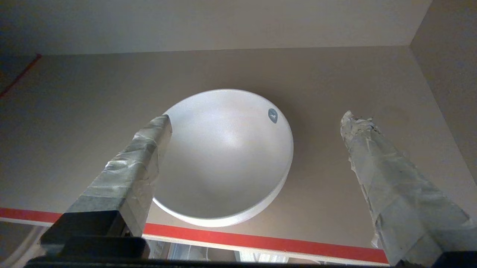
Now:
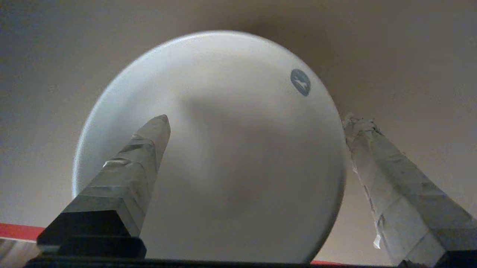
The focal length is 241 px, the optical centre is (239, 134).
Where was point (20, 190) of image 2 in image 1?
[69, 188]
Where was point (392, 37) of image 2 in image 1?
[336, 108]
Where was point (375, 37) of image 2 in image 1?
[325, 107]
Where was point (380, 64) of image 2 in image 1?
[328, 122]
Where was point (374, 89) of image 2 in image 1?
[324, 135]
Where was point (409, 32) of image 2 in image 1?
[346, 106]
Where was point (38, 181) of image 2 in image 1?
[85, 182]
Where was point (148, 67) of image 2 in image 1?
[191, 103]
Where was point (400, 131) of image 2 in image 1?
[340, 159]
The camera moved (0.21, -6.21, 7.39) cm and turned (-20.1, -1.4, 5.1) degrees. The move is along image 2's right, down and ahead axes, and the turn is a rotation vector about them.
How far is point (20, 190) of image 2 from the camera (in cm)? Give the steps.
Same point in image 1: (69, 188)
Lens distortion: small
Without the rotation = (69, 188) rotated by (20.1, 1.4, -5.1) degrees = (83, 116)
Parallax in y = 116 - 190 = -74 px
Pixels from centre = 116 - 134 = -18 px
Depth = (focal length * move down - pixels from centre * move ahead) / parallax = (241 * (-6.21) - (-18) * 7.39) / (-74) = (-1496.61 - (-133.02)) / (-74) = -1363.59 / (-74) = 18.4 cm
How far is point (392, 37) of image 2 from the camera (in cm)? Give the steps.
Same point in image 1: (336, 108)
Lens distortion: small
Without the rotation = (336, 108) rotated by (20.1, 1.4, -5.1) degrees = (348, 4)
Parallax in x = 348 - 392 = -44 px
Pixels from centre = 348 - 239 = 109 px
Depth = (focal length * move right - pixels from centre * move ahead) / parallax = (241 * 0.21 - 109 * 7.39) / (-44) = (50.61 - 805.51) / (-44) = -754.9 / (-44) = 17.2 cm
